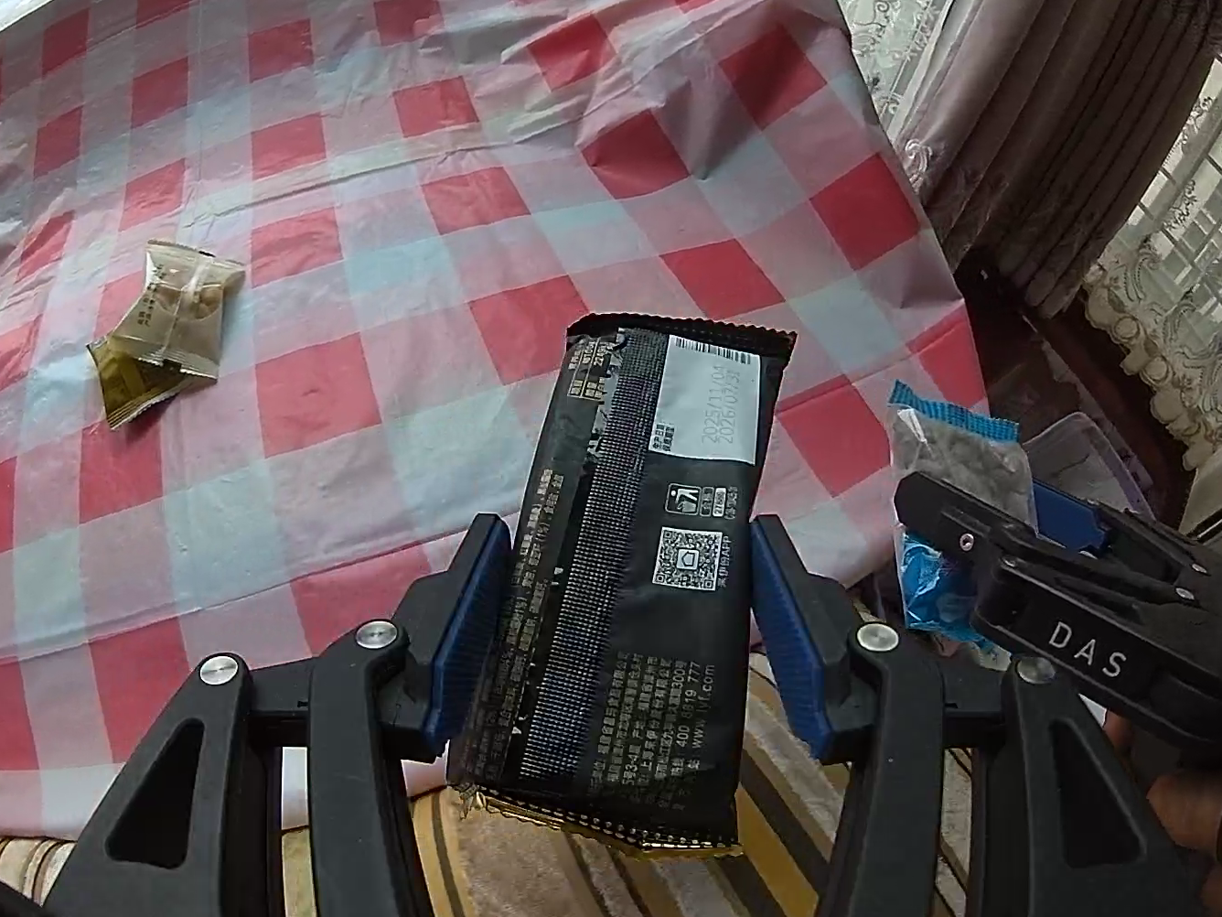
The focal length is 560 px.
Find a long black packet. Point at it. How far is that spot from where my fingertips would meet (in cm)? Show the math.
Where the fingertips would meet: pixel (622, 528), depth ~ 13.1 cm
Long black packet: pixel (605, 726), depth ~ 9.0 cm
Forward = object depth - fingertip depth = 9.0 - 13.1 = -4.1 cm
Right of the fingertips ~ -0.3 cm
Down from the fingertips ~ 2.8 cm
Total distance = sqrt(forward**2 + right**2 + down**2) = sqrt((-4.1)**2 + (-0.3)**2 + 2.8**2) = 5.0 cm
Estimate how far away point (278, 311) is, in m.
0.251
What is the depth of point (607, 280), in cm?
29.8
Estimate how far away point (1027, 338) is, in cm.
149.1
